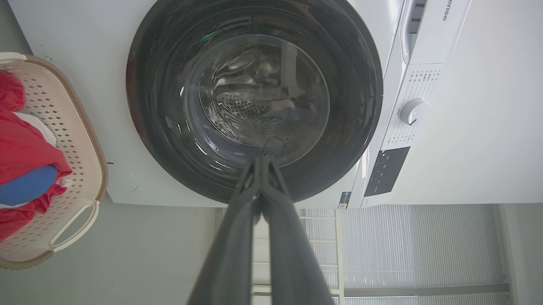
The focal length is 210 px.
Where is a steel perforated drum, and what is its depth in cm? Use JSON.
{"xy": [248, 110], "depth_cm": 49.4}
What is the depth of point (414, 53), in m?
0.38
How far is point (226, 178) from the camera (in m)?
0.51
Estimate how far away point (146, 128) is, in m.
0.43
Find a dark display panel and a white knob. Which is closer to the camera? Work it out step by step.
Dark display panel: pixel (386, 171), depth: about 54.2 cm
White knob: pixel (413, 112), depth: about 43.7 cm
Compare the depths: 43.7 < 54.2
Closer to the camera: white knob
